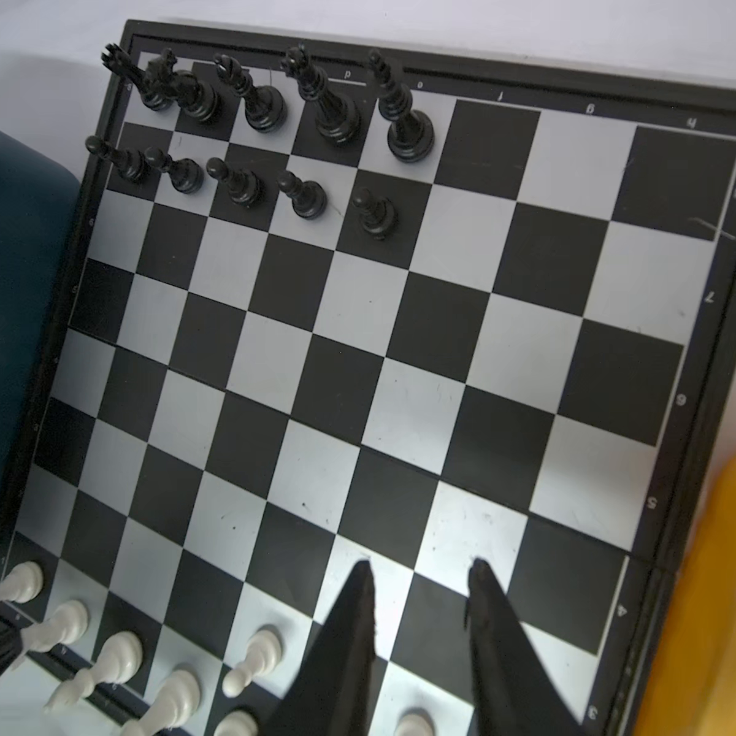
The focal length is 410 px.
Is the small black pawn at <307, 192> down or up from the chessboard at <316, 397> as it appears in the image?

Up

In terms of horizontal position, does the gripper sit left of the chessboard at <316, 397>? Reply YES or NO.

NO

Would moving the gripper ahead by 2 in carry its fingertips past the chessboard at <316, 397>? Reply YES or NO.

NO

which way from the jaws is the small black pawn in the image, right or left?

Left

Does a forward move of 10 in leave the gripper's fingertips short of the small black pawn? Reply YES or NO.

NO

